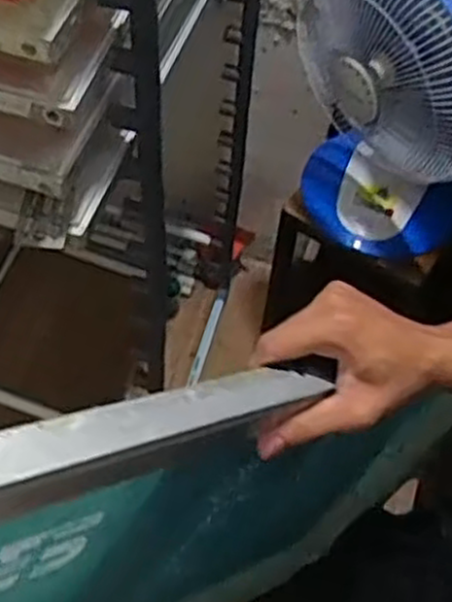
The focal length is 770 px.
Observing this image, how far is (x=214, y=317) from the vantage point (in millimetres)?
1838

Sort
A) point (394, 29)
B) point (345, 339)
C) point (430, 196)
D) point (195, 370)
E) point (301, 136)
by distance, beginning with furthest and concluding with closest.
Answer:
point (195, 370) → point (301, 136) → point (430, 196) → point (394, 29) → point (345, 339)

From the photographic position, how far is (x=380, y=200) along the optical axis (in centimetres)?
130.2

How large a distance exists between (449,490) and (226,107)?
0.971m

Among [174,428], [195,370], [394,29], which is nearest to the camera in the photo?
[174,428]

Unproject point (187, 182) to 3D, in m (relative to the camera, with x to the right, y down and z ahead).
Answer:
(-0.091, -0.278, 1.783)

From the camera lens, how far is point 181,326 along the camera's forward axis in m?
1.802

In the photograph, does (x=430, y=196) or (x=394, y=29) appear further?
(x=430, y=196)

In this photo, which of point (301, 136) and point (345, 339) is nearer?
point (345, 339)

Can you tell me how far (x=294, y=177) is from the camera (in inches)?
68.01

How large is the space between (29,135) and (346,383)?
40.3 cm

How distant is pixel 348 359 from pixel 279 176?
50.60 inches

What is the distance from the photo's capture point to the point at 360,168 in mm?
1310

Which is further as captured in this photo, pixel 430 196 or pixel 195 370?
pixel 195 370

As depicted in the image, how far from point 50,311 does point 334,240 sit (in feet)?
2.769

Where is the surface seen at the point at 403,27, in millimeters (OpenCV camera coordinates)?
(210, -324, 911)

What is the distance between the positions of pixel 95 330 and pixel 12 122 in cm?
128.4

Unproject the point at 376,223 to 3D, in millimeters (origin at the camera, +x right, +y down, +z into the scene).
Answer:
(250, -130, 1301)

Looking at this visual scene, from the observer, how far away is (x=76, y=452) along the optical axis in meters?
0.351

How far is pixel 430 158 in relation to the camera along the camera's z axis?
105.5 cm

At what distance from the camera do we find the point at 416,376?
491 millimetres

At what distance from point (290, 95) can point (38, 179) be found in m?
0.910

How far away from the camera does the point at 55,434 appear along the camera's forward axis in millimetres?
350
